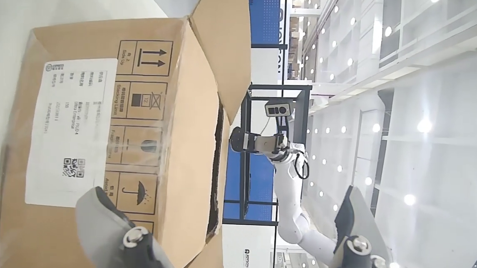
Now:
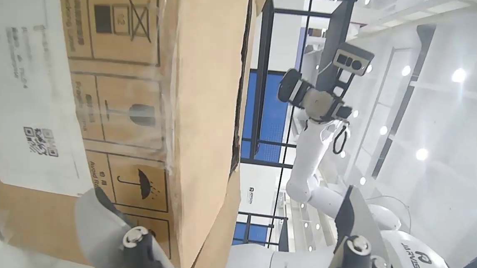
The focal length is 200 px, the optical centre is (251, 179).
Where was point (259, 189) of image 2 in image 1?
[254, 251]
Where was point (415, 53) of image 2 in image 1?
[380, 113]
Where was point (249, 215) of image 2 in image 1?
out of view
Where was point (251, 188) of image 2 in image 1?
[246, 250]
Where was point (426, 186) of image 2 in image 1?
[422, 230]
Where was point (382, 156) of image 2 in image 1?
[373, 205]
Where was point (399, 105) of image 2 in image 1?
[377, 157]
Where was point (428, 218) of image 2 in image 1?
[433, 263]
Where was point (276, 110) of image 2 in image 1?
[265, 172]
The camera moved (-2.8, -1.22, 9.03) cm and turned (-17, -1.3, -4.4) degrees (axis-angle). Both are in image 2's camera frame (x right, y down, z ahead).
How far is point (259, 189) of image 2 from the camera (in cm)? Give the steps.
In image 1: (254, 251)
Lens distortion: small
Without the rotation = (254, 251) rotated by (17, 1.3, 4.4) degrees = (255, 189)
Shift in x = 255 - 259 = -4 px, too small to triangulate
Depth by eye: about 383.1 cm
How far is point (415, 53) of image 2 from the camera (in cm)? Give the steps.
In image 1: (380, 113)
Lens distortion: too large to triangulate
Depth by eye: about 389.9 cm
